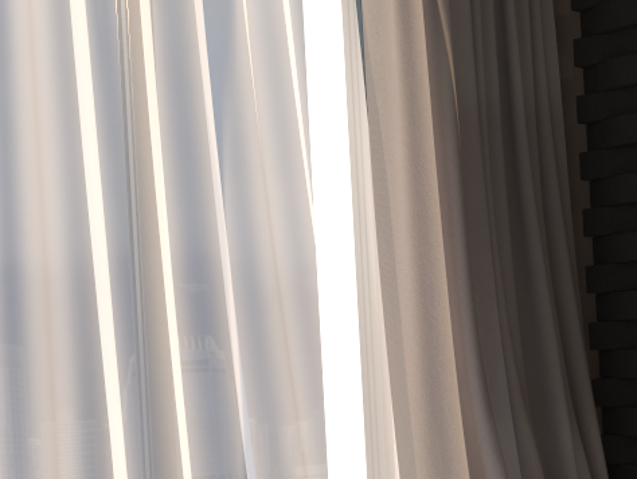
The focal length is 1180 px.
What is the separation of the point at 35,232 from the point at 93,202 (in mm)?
146

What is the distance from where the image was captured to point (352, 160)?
345 centimetres

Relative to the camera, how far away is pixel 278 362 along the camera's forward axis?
3.15m

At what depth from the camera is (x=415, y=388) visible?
3533 mm

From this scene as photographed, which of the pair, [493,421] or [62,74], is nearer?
[62,74]

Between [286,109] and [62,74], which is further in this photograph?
[286,109]

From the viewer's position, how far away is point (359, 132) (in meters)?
3.52

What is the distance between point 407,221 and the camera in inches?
141

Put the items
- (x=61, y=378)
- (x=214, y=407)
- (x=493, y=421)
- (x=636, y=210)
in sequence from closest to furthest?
(x=61, y=378) → (x=214, y=407) → (x=493, y=421) → (x=636, y=210)

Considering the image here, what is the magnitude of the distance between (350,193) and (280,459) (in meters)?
0.78

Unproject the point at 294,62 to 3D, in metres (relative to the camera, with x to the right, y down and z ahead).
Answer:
(-0.06, -0.47, 3.30)

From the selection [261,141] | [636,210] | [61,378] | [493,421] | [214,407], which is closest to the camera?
[61,378]

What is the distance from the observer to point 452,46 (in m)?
3.70

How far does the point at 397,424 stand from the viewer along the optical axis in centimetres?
347

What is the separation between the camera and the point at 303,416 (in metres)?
3.25

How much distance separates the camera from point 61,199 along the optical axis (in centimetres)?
276

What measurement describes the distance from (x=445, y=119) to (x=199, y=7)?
3.03 feet

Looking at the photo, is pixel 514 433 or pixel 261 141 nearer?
pixel 261 141

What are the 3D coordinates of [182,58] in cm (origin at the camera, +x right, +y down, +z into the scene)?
(-32, -44, 303)

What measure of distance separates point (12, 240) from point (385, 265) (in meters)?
1.17

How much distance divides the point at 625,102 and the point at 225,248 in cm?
166

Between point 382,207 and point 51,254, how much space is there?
3.56 feet

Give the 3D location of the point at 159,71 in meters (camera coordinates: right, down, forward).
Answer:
(-0.38, -0.40, 3.05)
